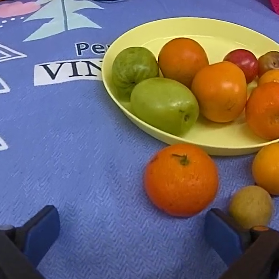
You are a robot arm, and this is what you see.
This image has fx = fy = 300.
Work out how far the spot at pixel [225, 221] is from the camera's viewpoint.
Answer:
11.6 centimetres.
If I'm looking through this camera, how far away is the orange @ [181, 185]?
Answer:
14.7 centimetres.
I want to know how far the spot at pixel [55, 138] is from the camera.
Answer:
19.6 centimetres.
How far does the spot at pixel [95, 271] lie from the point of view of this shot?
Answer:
13.4 centimetres.
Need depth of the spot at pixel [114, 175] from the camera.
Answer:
17.7 centimetres.
